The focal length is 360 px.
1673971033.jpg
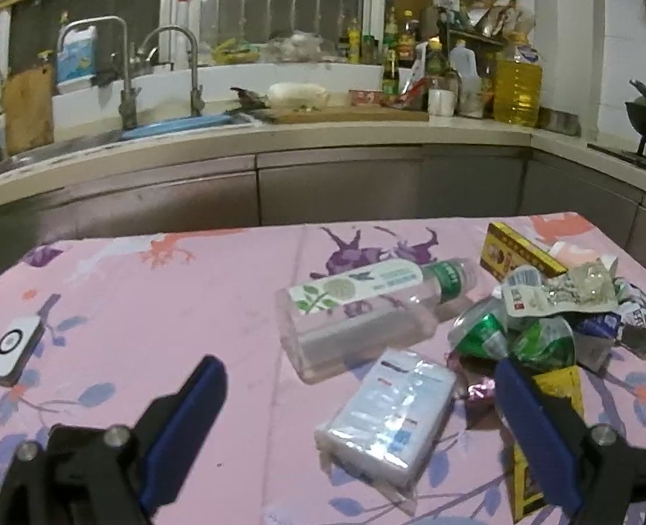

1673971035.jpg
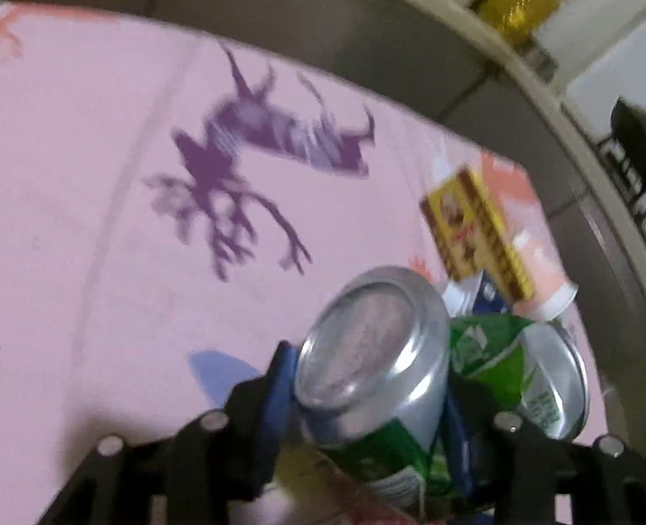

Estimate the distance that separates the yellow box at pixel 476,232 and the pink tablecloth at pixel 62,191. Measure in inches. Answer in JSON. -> {"result_in": 11}
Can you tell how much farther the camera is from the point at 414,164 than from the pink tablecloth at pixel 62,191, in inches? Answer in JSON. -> {"result_in": 8}
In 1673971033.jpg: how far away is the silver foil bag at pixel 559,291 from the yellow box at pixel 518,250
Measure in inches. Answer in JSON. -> {"result_in": 4}
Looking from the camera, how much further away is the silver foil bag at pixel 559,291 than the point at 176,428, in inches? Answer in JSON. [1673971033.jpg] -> {"result_in": 7}
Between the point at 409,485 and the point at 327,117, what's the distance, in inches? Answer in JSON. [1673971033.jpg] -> {"result_in": 27}
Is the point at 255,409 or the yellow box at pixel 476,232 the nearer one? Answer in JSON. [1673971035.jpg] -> {"result": "point at 255,409"}
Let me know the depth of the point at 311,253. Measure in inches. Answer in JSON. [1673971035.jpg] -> {"result_in": 9}
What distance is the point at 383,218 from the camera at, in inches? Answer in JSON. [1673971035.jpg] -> {"result_in": 11}
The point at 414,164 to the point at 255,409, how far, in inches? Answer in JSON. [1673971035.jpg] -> {"result_in": 13}
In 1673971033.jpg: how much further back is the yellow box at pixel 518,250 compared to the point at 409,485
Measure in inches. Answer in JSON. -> {"result_in": 6}
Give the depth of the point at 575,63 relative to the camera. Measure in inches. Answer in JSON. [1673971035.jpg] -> {"result_in": 34}
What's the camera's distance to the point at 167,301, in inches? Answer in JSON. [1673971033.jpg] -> {"result_in": 15}
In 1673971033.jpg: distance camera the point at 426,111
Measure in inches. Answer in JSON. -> {"result_in": 42}
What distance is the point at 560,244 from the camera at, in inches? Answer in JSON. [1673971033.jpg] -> {"result_in": 14}
